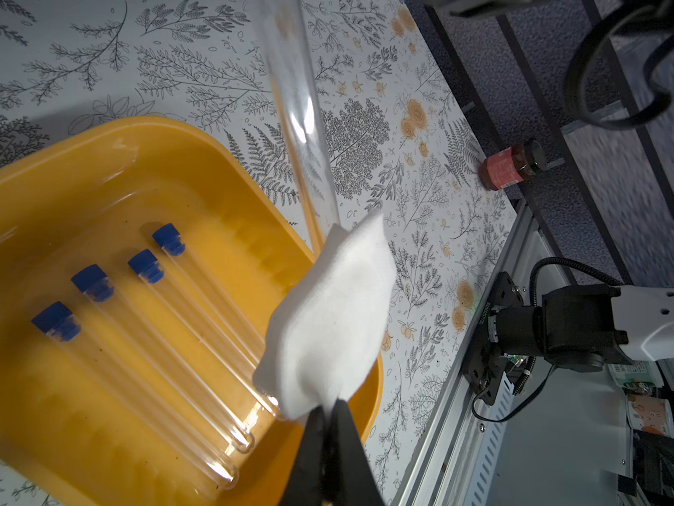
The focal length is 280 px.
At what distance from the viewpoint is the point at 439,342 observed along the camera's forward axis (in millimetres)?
368

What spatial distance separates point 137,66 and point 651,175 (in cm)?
71.9

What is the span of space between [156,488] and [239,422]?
0.058m

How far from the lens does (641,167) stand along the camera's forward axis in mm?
483

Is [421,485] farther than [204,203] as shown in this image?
Yes

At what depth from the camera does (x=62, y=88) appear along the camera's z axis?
0.189 meters

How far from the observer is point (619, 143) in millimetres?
483

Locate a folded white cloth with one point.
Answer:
(337,315)

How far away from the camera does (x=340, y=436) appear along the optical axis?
0.077 meters

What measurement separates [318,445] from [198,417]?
0.165 m

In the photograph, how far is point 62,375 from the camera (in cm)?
15.7

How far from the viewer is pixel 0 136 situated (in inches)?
6.56

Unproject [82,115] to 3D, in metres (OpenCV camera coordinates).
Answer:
(-0.180, -0.091, 0.193)

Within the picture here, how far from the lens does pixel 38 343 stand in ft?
0.506

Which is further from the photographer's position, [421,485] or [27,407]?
[421,485]

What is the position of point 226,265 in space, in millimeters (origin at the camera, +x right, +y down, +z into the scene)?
(-90, 10, 227)

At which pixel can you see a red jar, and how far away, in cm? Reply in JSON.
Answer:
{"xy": [512, 167], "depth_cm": 47.2}

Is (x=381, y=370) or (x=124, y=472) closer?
(x=124, y=472)

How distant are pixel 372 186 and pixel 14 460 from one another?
0.336m
